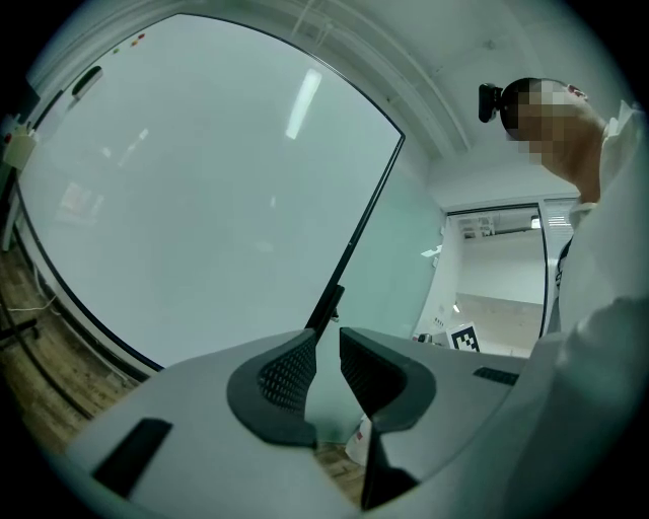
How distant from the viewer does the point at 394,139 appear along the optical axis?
1.346 feet

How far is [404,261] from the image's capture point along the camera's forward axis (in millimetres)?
1071

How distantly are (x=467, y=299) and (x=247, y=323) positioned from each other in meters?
3.464

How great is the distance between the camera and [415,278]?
1.107 metres

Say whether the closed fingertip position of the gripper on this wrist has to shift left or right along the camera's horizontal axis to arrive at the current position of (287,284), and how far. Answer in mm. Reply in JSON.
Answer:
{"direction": "left", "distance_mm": 80}

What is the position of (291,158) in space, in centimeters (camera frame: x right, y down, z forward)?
(-7.0, -19.5, 26.6)

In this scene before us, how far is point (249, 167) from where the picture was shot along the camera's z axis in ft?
0.765

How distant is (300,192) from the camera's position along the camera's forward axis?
0.913ft

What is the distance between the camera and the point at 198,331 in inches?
7.81

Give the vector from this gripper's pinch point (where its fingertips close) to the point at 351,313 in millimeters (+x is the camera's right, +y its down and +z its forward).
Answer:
(145, 301, 818)

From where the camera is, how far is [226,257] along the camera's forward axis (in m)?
0.224

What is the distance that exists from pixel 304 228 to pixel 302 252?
4.6cm

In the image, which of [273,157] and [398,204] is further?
[398,204]

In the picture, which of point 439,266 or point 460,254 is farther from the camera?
point 460,254

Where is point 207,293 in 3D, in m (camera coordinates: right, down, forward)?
(-0.195, 0.058, 0.209)

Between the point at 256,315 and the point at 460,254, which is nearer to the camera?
the point at 256,315

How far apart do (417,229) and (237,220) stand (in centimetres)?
127.4

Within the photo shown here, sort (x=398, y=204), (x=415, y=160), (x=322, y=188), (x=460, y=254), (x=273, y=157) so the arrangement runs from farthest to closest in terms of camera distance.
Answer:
(x=460, y=254) > (x=415, y=160) > (x=398, y=204) > (x=322, y=188) > (x=273, y=157)

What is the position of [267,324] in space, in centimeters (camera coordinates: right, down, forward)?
(-10.8, 12.2, 25.4)

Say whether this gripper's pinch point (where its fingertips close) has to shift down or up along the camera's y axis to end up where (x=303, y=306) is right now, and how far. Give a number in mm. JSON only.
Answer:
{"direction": "down", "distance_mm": 41}

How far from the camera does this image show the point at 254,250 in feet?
0.801

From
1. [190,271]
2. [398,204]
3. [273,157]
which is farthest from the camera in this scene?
[398,204]

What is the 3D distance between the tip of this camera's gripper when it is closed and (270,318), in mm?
193

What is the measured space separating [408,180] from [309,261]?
1.357 meters

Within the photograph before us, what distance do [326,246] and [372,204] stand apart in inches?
6.68

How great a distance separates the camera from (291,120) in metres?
0.260

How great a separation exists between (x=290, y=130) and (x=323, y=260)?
0.931 ft
